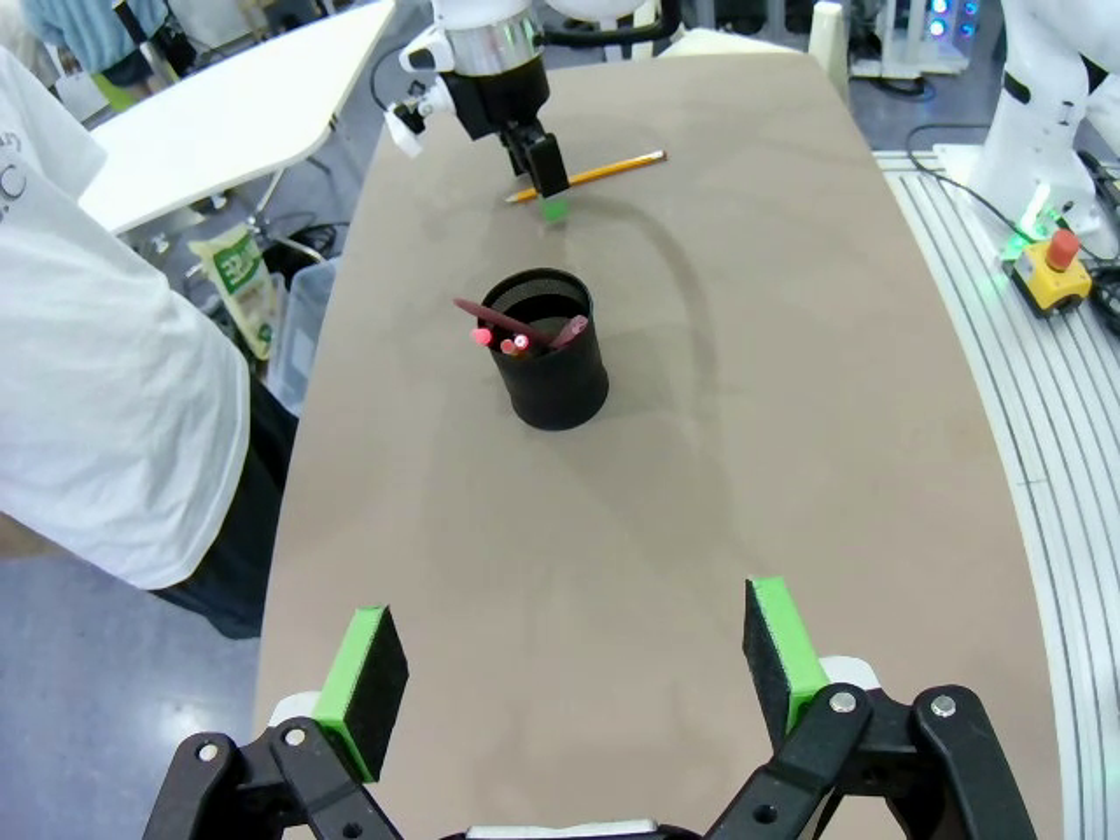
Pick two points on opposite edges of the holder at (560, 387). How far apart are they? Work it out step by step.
Real span: about 12.6 cm
Edge pixels: (521, 274), (579, 424)
Span in the image = sqrt((579 - 521)^2 + (424 - 274)^2) = 161 px
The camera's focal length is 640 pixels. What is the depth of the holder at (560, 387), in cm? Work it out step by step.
Distance from the camera = focal length * real span / span in the image = 640 * 12.6 / 161 = 50.1 cm
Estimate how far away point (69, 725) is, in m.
1.437
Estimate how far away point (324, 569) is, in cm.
48.4
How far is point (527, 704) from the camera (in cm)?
40.8
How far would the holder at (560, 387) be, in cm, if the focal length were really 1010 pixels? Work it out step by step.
Distance from the camera = focal length * real span / span in the image = 1010 * 12.6 / 161 = 79.0 cm
